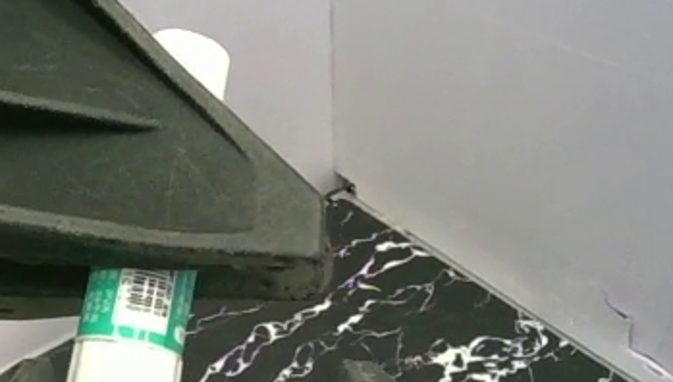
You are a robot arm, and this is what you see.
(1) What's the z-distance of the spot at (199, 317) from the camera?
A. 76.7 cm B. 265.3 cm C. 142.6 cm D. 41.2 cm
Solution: A.
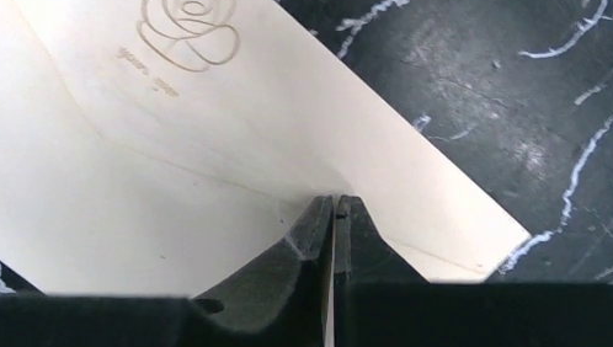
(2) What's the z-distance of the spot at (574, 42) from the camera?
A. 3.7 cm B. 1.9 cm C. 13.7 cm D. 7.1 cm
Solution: C.
